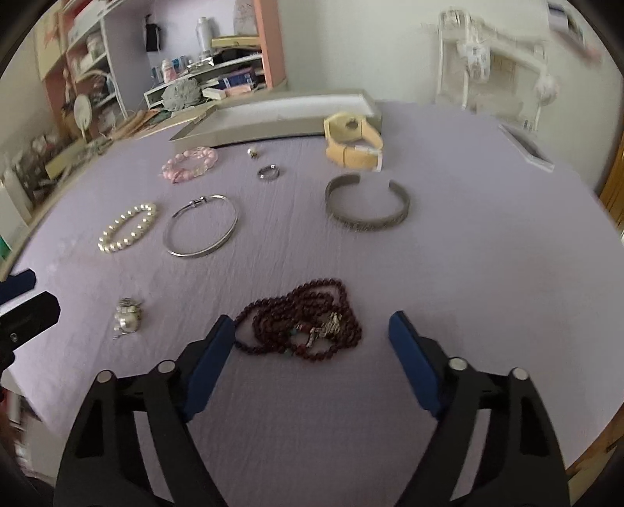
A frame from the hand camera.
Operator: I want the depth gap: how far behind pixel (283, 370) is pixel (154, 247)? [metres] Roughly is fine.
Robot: Roughly 0.06m
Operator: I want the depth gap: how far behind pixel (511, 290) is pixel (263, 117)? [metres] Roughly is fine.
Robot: Roughly 0.23m
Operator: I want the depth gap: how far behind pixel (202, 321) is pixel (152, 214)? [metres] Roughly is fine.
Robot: Roughly 0.07m
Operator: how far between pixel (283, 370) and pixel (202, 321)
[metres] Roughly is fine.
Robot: Roughly 0.06m
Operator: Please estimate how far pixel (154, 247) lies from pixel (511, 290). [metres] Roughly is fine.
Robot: Roughly 0.28m
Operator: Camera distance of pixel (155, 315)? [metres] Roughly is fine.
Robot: Roughly 0.13m
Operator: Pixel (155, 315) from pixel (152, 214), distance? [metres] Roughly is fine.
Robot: Roughly 0.12m
